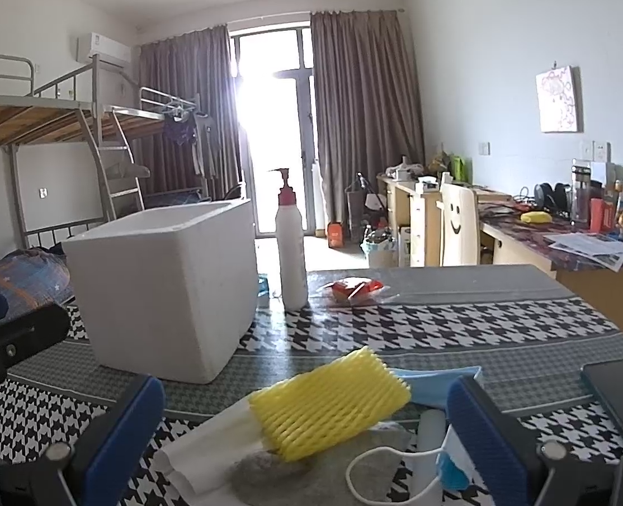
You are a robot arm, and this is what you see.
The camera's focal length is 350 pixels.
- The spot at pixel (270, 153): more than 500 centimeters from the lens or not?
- No.
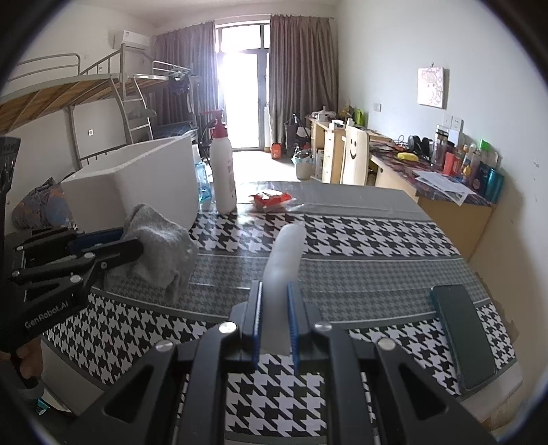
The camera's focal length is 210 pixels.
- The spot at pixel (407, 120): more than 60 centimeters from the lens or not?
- Yes.
